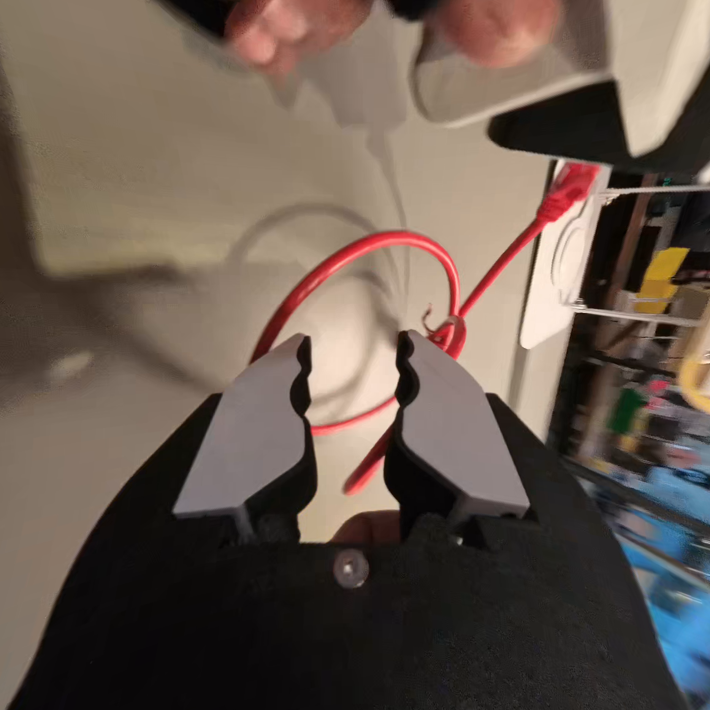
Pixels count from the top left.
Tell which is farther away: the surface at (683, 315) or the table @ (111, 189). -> Farther: the surface at (683, 315)
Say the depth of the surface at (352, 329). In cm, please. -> Somewhere near 21.3cm.
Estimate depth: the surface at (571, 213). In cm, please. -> Somewhere near 36.5cm.
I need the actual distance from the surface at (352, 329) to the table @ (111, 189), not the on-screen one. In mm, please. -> Roughly 140mm in a straight line.
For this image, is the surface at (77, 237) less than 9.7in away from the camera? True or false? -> True.
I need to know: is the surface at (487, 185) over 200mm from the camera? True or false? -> True.
